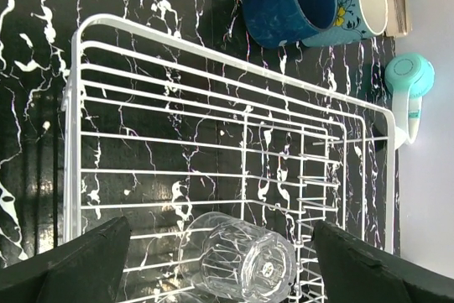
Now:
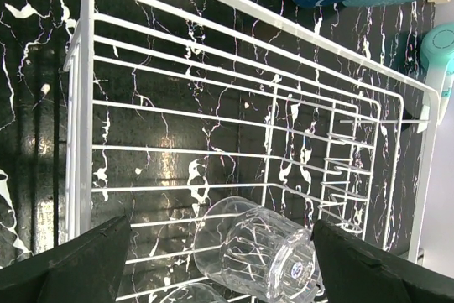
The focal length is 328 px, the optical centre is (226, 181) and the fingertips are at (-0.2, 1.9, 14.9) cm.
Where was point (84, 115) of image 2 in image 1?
[74, 142]
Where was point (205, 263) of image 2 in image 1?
[191, 273]
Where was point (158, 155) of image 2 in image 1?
[143, 178]
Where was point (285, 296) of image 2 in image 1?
[258, 293]
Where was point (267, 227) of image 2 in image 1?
[248, 237]
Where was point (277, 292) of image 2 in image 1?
[249, 289]
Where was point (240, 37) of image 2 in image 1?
[212, 77]
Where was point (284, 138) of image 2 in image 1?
[259, 160]
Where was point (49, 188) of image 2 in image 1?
[50, 208]
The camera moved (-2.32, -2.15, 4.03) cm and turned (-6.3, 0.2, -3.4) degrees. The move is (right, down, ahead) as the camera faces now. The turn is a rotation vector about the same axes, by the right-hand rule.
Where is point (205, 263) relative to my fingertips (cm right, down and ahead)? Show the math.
In image 1: (191, 273)
Lens distortion: small
Corrected for the turn = (191, 273) rotated by (6.3, -0.2, 3.4) degrees = (186, 233)
Shift in y = 233 − 263 = -30 px
Pixels from centre = 233 − 181 = 52 px
Depth = (focal length × move down − pixels from centre × move ahead) / shift = (328 × (-2.15) − 52 × 4.03) / (-30) = (-705.2 − 209.56) / (-30) = -914.76 / (-30) = 30.5 cm
Right of the camera = (x − centre x) × depth / focal length = (205 − 226) × 30.5 / 328 = -2.0 cm
Down from the camera = (y − centre y) × depth / focal length = (263 − 181) × 30.5 / 328 = 7.6 cm
From the fingertips = (right, down, depth) − fingertips = (-2.0, 7.6, 30.5) − (-0.2, 1.9, 14.9) = (-1.8, 5.7, 15.6) cm
Between the fingers? no
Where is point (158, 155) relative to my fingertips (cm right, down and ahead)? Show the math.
In image 1: (143, 178)
Lens distortion: small
Corrected for the turn = (143, 178) rotated by (6.3, -0.2, 3.4) degrees = (143, 137)
Shift in y = 137 − 155 = -18 px
Pixels from centre = 137 − 181 = -44 px
Depth = (focal length × move down − pixels from centre × move ahead) / shift = (328 × (-2.15) − (-44) × 4.03) / (-18) = (-705.2 − (-177.32)) / (-18) = -527.88 / (-18) = 29.3 cm
Right of the camera = (x − centre x) × depth / focal length = (158 − 226) × 29.3 / 328 = -6.1 cm
Down from the camera = (y − centre y) × depth / focal length = (155 − 181) × 29.3 / 328 = -2.3 cm
From the fingertips = (right, down, depth) − fingertips = (-6.1, -2.3, 29.3) − (-0.2, 1.9, 14.9) = (-5.9, -4.2, 14.4) cm
Between the fingers? no
